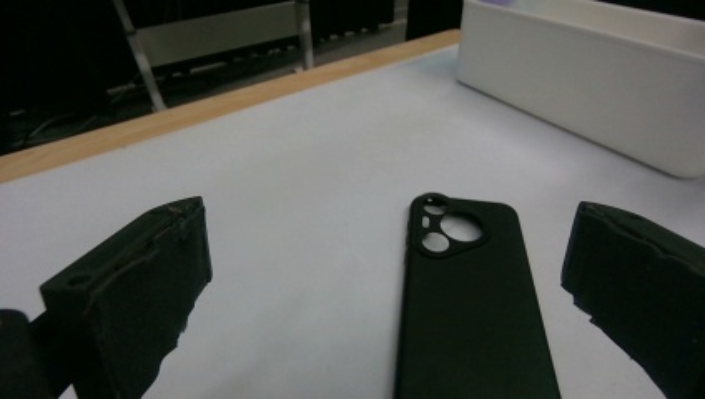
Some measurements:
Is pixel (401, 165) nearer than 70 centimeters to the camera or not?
yes

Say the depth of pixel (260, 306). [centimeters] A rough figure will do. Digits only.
22

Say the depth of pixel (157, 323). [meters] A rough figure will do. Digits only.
0.07

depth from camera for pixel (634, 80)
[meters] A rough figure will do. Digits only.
0.29

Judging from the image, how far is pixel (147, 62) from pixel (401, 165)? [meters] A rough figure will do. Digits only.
1.54

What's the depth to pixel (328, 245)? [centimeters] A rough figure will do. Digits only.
25

